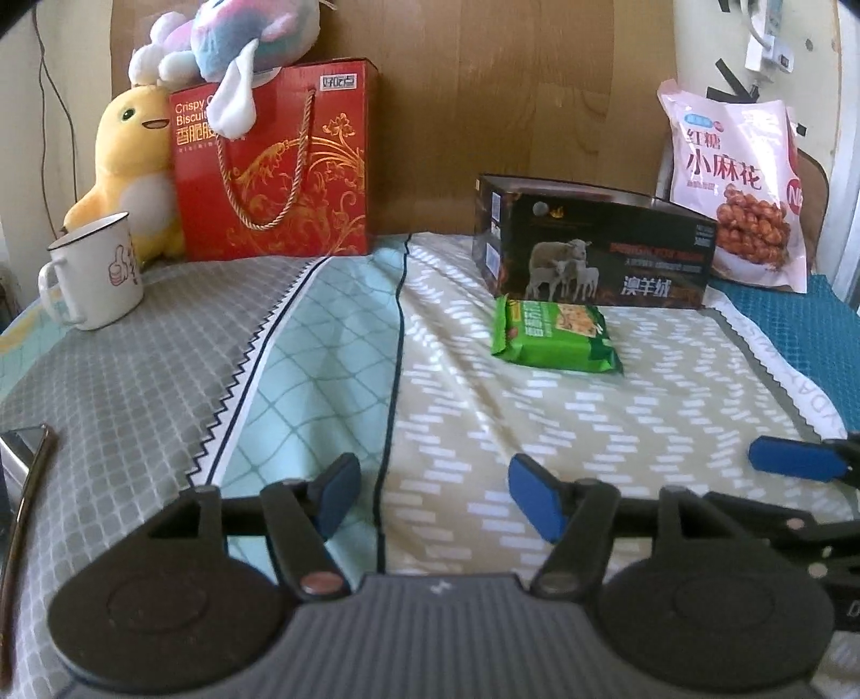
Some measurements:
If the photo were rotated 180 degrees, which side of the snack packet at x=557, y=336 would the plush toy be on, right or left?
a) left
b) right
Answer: b) right
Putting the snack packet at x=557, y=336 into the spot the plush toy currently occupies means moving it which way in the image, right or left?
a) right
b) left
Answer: b) left
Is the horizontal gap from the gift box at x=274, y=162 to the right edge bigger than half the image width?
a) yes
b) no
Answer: a) yes
